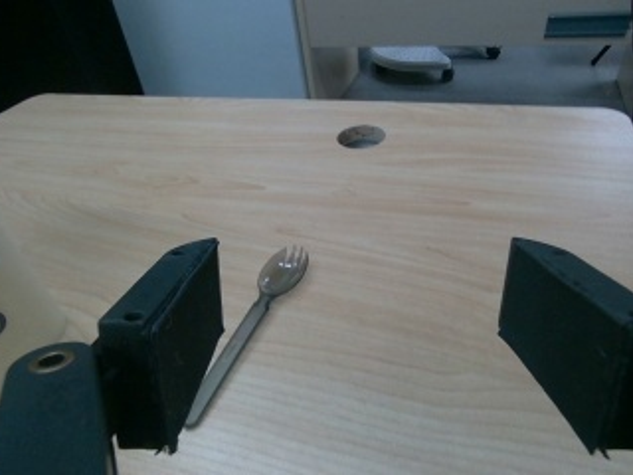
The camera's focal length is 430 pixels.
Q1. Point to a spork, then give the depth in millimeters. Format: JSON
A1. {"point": [254, 317], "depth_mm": 270}

